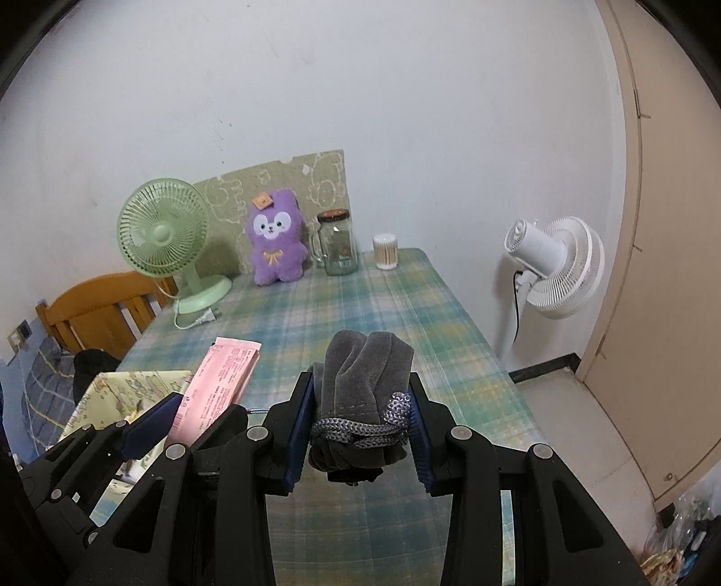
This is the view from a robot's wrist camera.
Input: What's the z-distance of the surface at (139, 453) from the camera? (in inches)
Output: ~3.7 in
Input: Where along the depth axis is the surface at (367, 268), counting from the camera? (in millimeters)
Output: ~634 mm
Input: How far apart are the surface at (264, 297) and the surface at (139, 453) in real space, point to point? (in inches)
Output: ~19.8 in
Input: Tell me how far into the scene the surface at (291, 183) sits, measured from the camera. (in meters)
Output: ~0.610 m
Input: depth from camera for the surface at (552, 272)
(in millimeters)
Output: ~569 mm
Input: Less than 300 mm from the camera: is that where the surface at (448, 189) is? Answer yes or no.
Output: No
